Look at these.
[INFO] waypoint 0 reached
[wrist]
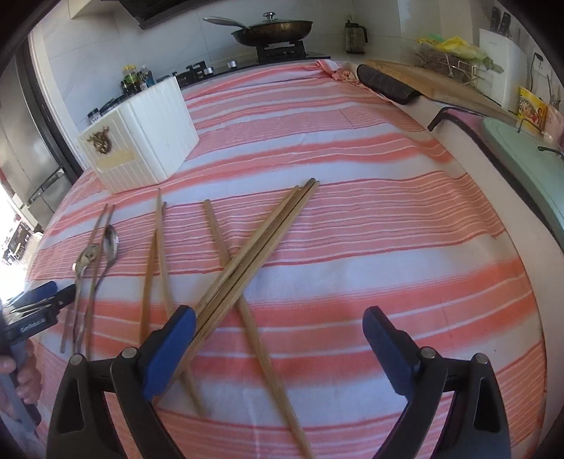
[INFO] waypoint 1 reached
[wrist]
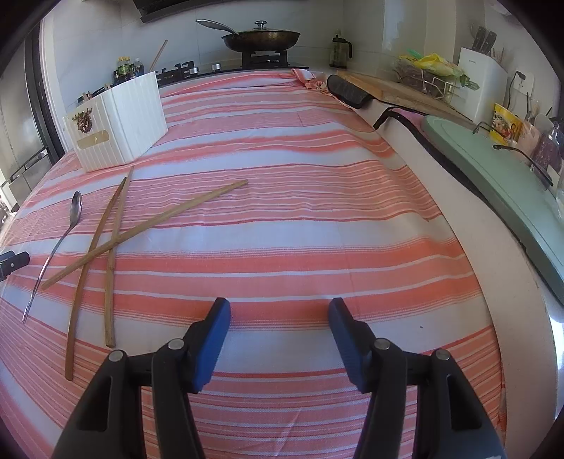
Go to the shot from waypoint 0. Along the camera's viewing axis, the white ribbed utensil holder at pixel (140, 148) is 208 millimeters out.
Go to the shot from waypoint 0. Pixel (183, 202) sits 215 millimeters from the camera.
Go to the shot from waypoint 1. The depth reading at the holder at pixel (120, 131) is 211 millimeters.
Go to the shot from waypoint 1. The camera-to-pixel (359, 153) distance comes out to 218 millimeters.
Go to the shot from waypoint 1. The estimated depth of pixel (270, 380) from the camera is 96 millimeters.
